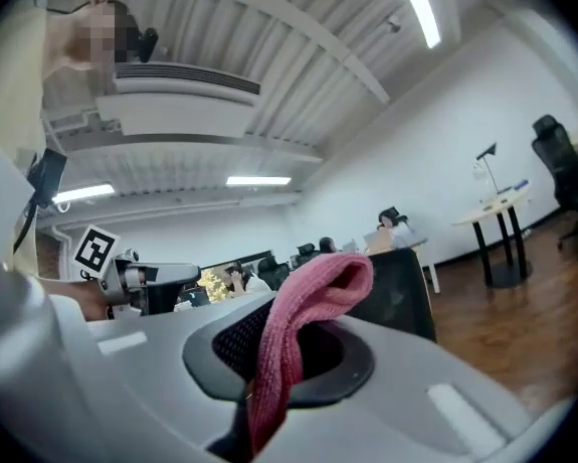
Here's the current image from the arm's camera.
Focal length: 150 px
which one closer to camera, the chair @ (403, 291) or the spot at pixel (232, 100)? Format: JSON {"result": "chair @ (403, 291)"}
which one closer to camera, the spot at pixel (159, 148) or the spot at pixel (214, 264)? Format: JSON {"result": "spot at pixel (159, 148)"}
which one closer to camera, the spot at pixel (368, 130) or the spot at pixel (368, 301)? Format: JSON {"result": "spot at pixel (368, 301)"}
which one closer to camera, the spot at pixel (277, 254) or the spot at pixel (345, 88)? Format: JSON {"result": "spot at pixel (345, 88)"}
How much is the distance from the spot at pixel (277, 254) to the chair @ (403, 291) (feet)? Format: JSON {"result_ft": 12.0}
Measure how far the spot at pixel (159, 148) and the spot at pixel (368, 130) are from each other. [feet] Format: JSON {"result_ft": 10.3}
If I drew a straight line from the spot at pixel (345, 88) to the spot at pixel (368, 301), how long would it be (feet)? Format: JSON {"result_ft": 8.7}
